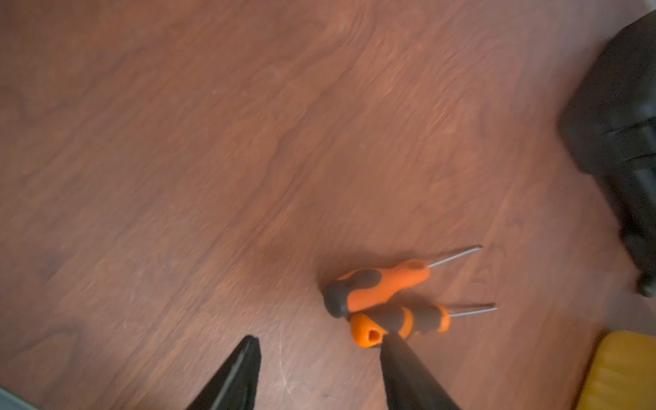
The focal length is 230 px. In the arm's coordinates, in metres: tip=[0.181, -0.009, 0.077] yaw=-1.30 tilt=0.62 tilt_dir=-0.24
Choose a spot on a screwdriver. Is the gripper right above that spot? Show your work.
Screwdriver: pixel (365, 288)
Going straight down, the gripper lands at: (292, 295)
Offset right in the picture: about 0.042 m
Offset up in the picture: about 0.006 m
Picture right, in the arm's axes = (cos(yaw), sin(yaw)) = (cos(-1.30), sin(-1.30)) = (0.267, -0.964)
Picture up, in the arm's axes = (-sin(yaw), cos(yaw)) = (0.964, 0.267)
Move = offset right * picture right + offset up * picture up = 0.042 * (0.267, -0.964) + 0.006 * (0.964, 0.267) = (0.017, -0.039) m
Goal = tip + move = (0.181, -0.009) + (0.017, -0.039) = (0.198, -0.048) m
Distance to move = sqrt(0.017^2 + (-0.039)^2) = 0.043 m
Lined up (within 0.02 m)? 0.043 >= 0.02, so no
